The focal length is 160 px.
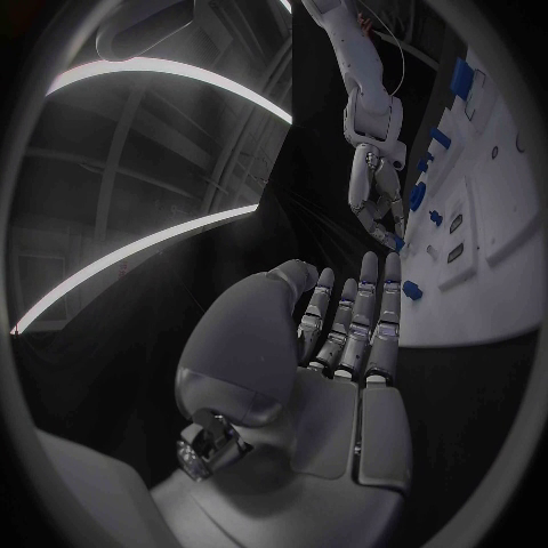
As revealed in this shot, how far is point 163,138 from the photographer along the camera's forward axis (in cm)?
127.4

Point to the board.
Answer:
(492,240)
